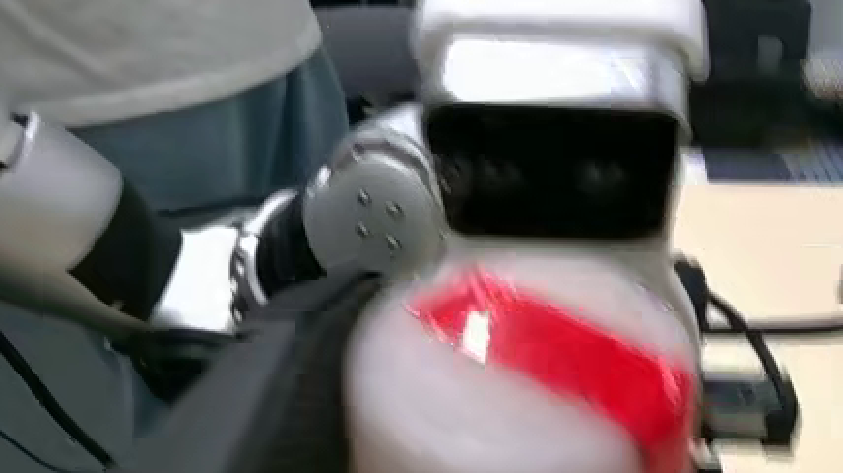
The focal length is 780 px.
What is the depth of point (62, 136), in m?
0.308
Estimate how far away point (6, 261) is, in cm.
28.8
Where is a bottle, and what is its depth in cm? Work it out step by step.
Location: (522, 383)
Edge pixels: (355, 471), (690, 471)
Span in the image = 690 − 355 = 335 px
True span ≈ 3.8 cm
Distance = focal length × true span / span in the image = 780 × 3.8 / 335 = 8.8 cm
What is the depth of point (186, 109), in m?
0.644
